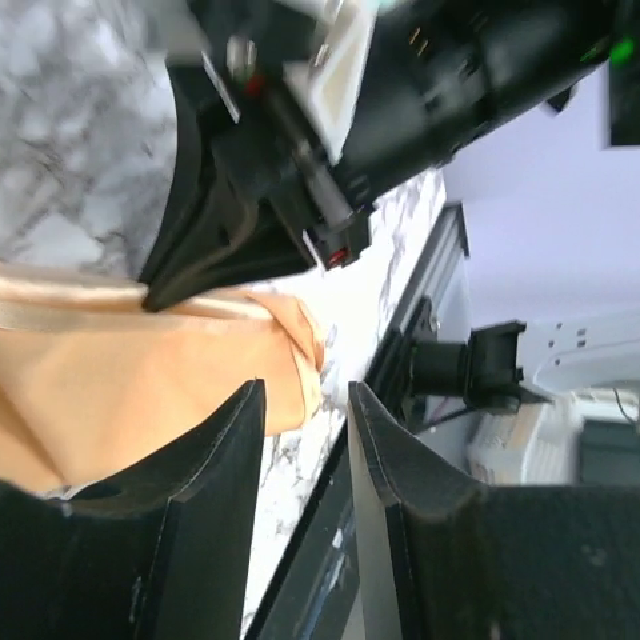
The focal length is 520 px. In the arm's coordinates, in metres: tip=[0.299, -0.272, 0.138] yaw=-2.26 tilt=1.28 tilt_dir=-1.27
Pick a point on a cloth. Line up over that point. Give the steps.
Cloth: at (40, 383)
Spot straight below the gripper: (46, 382)
Gap right in the picture: about -0.004 m
Gap up in the picture: about 0.000 m
Picture right, in the arm's axes = (cos(yaw), sin(yaw)) = (cos(-2.26), sin(-2.26)) = (-0.636, -0.772)
Picture up, in the arm's axes = (-sin(yaw), cos(yaw)) = (0.772, -0.636)
Move = gap right * picture right + gap up * picture up = -0.004 * (-0.636, -0.772) + 0.000 * (0.772, -0.636) = (0.003, 0.003) m
Target = tip + move = (0.299, -0.272) + (0.003, 0.003) = (0.302, -0.269) m
Length of the move = sqrt(0.003^2 + 0.003^2) = 0.004 m
Lined up before the move (within 0.02 m)? 0.004 < 0.02, so yes
